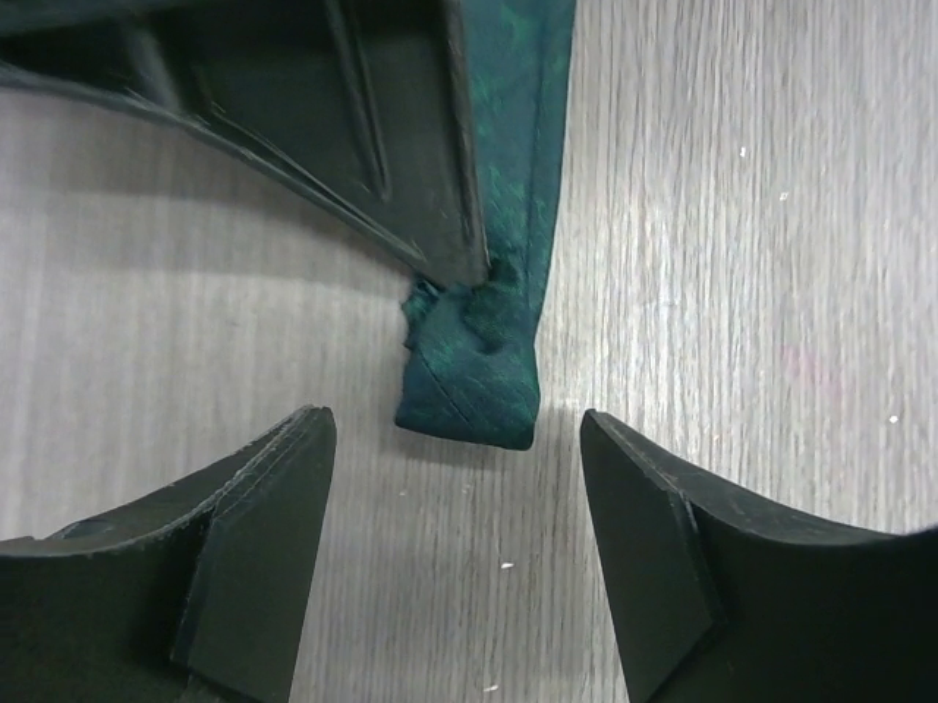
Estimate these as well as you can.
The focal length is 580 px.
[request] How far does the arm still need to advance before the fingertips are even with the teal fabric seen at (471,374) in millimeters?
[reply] Something like 9 mm.
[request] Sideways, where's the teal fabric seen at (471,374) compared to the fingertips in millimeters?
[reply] Probably 4 mm right.
